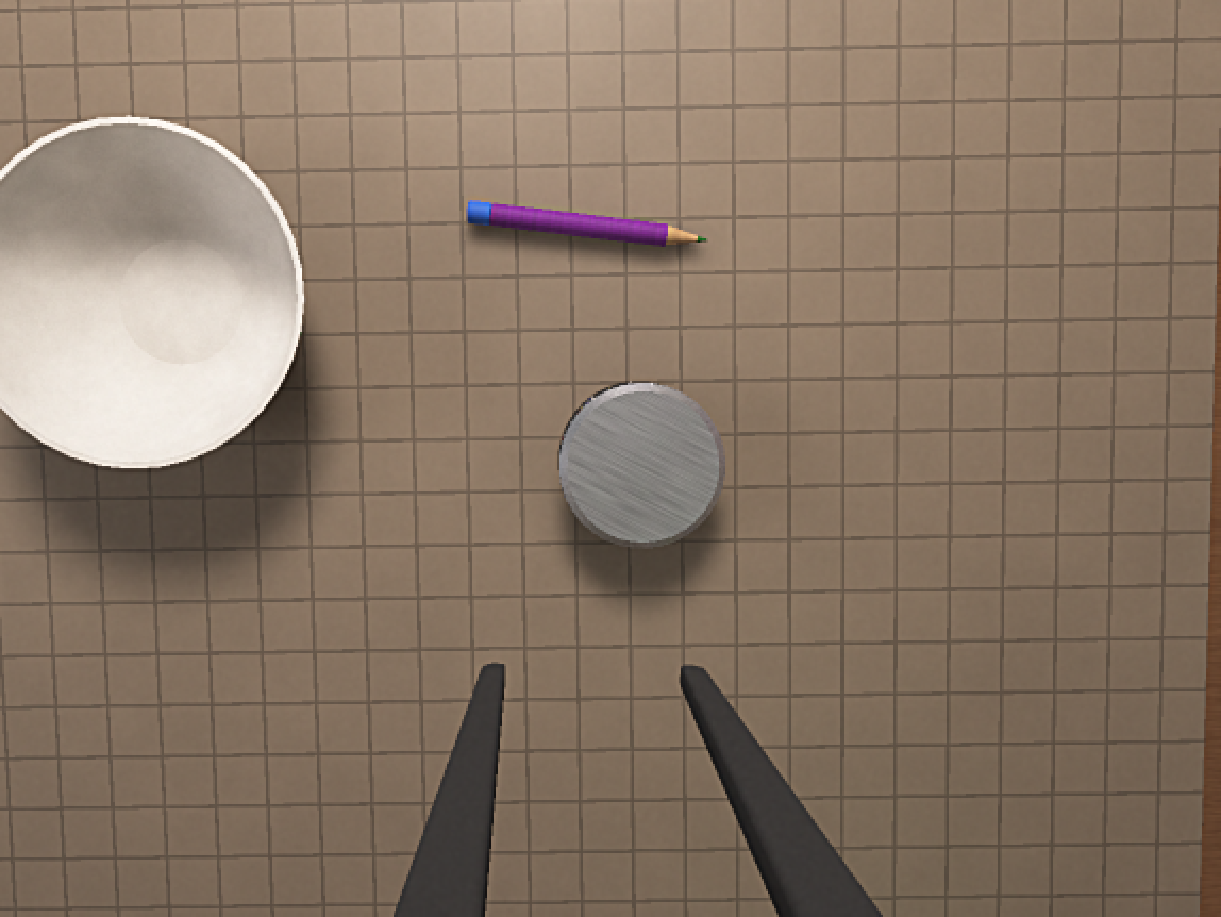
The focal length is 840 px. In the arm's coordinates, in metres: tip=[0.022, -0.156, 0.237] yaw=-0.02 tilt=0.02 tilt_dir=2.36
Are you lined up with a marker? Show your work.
Marker: pixel (577, 224)
Spot straight below the gripper: (561, 457)
Gap right in the picture ≈ 0.008 m
Gap up in the picture ≈ 0.120 m
Picture right, in the arm's axes = (cos(yaw), sin(yaw)) = (cos(-0.02), sin(-0.02)) = (1.000, -0.020)
Picture up, in the arm's axes = (-sin(yaw), cos(yaw)) = (0.020, 1.000)
Move = gap right × picture right + gap up × picture up = 0.008 × (1.000, -0.020) + 0.120 × (0.020, 1.000) = (0.010, 0.120) m
Goal = tip + move = (0.022, -0.156) + (0.010, 0.120) = (0.032, -0.036) m
Length of the move = √(0.010² + 0.120²) = 0.120 m
Lined up (within 0.02 m)? 0.120 ≥ 0.02, so no
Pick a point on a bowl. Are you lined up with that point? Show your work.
Bowl: pixel (128, 292)
Spot straight below the gripper: (561, 457)
Gap right in the picture ≈ -0.234 m
Gap up in the picture ≈ 0.081 m
Picture right, in the arm's axes = (cos(yaw), sin(yaw)) = (cos(-0.02), sin(-0.02)) = (1.000, -0.020)
Picture up, in the arm's axes = (-sin(yaw), cos(yaw)) = (0.020, 1.000)
Move = gap right × picture right + gap up × picture up = -0.234 × (1.000, -0.020) + 0.081 × (0.020, 1.000) = (-0.232, 0.086) m
Goal = tip + move = (0.022, -0.156) + (-0.232, 0.086) = (-0.210, -0.070) m
Length of the move = √((-0.232)² + 0.086²) = 0.247 m
Lined up (within 0.02 m)? 0.247 ≥ 0.02, so no
